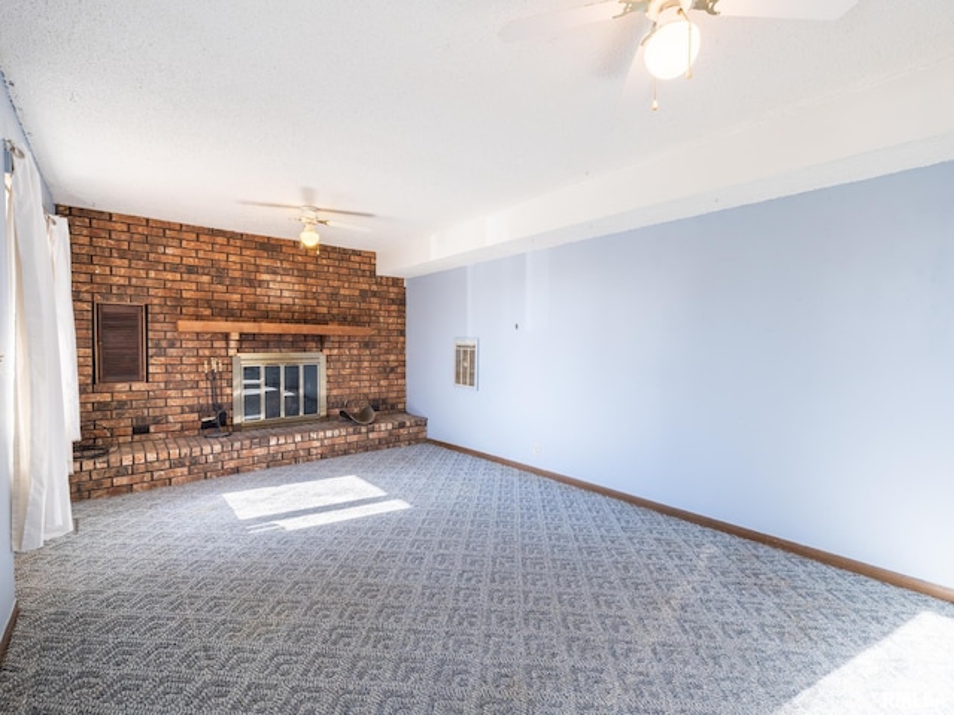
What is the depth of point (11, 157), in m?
2.096
